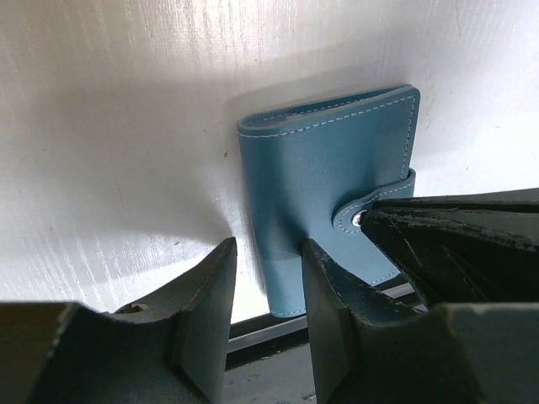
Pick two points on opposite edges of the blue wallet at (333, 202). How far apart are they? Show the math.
True size ≈ 7.7 cm
Edge pixels: (252, 217), (413, 189)
Apparent size = √((413 - 252)² + (217 - 189)²) = 163 px
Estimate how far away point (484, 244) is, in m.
0.104
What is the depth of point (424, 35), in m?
0.136
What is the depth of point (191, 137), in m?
0.123
